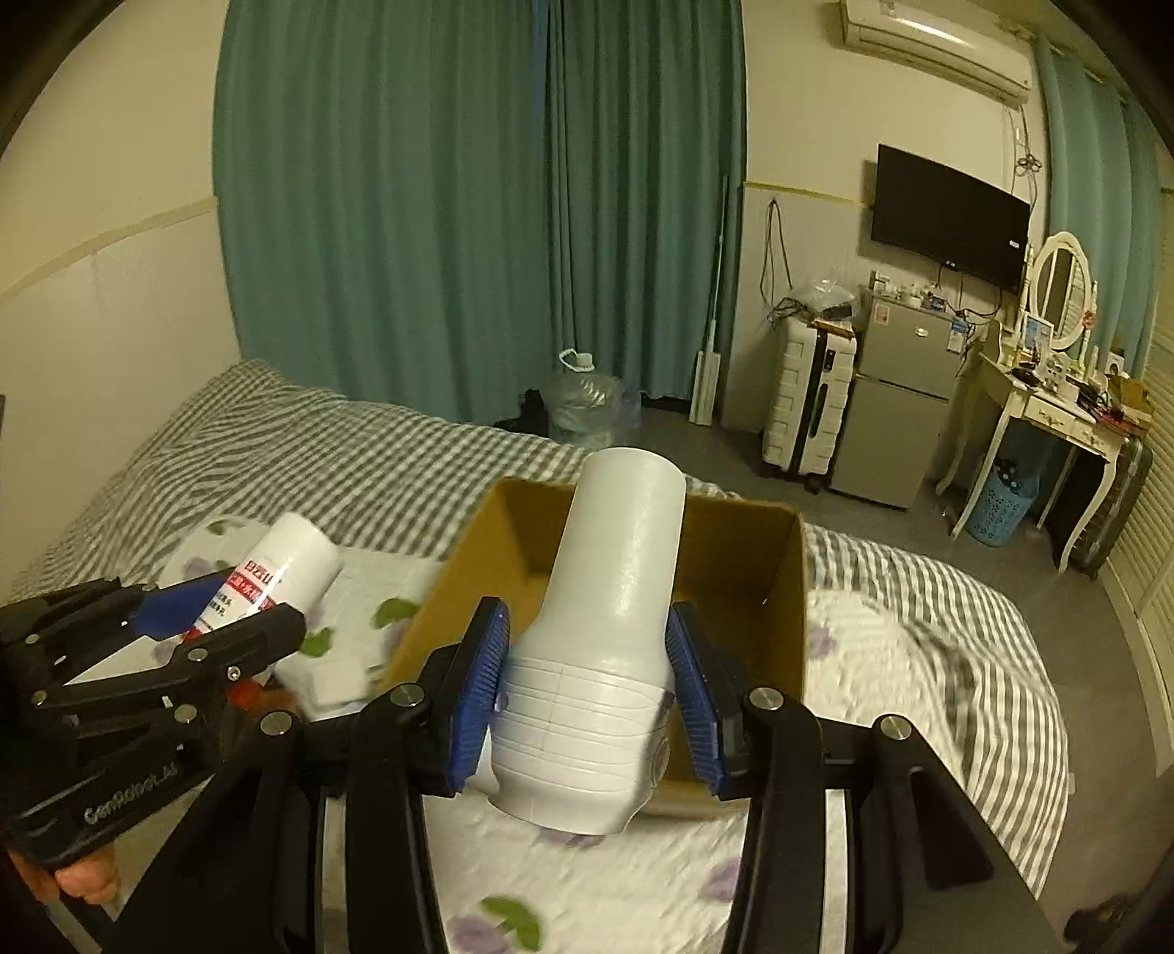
When sorting by increasing size, is it an error if the plain white bottle at pixel (585, 697) comes later than the small fridge at pixel (910, 356)?
Answer:
Yes
If both were equally far from the lens, would the white suitcase at pixel (805, 419) block more of the view behind it than the plain white bottle at pixel (585, 697)?
Answer:
Yes
